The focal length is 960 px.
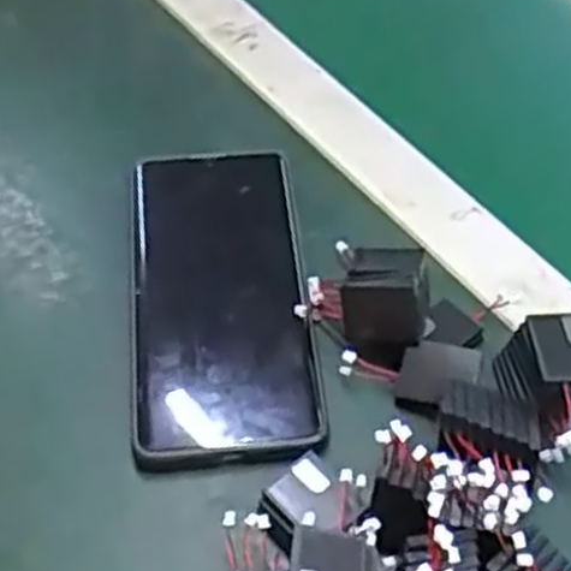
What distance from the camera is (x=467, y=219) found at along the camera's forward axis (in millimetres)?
455

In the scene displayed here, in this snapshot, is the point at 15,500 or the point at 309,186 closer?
the point at 15,500

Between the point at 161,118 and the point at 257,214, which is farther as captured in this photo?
the point at 161,118

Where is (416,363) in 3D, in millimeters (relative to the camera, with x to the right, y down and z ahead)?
(53, 32, 387)

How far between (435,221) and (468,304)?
0.179 feet

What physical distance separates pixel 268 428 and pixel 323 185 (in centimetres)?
14.8

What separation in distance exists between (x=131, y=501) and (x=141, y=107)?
24.2 cm

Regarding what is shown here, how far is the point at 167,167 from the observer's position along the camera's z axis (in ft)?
1.514

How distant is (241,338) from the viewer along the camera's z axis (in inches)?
15.84

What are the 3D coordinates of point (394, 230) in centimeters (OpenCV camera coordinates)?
(5.3, -2.7, 46.6)

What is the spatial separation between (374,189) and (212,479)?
0.177 metres

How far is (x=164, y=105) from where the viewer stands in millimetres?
525

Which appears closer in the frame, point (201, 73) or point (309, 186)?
point (309, 186)

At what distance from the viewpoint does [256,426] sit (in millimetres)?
373

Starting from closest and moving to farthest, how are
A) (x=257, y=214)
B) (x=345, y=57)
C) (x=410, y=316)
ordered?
(x=410, y=316), (x=257, y=214), (x=345, y=57)

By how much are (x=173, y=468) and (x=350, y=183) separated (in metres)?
0.182

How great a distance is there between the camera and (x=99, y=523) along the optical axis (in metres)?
0.359

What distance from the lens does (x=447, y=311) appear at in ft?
1.359

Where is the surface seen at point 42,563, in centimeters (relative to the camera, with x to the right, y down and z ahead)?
(-8.8, 10.0, 34.7)

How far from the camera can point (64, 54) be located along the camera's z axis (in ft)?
1.813

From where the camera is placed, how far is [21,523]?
357 mm

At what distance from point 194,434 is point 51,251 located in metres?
0.121

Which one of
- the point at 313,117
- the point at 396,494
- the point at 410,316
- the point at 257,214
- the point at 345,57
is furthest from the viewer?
the point at 345,57
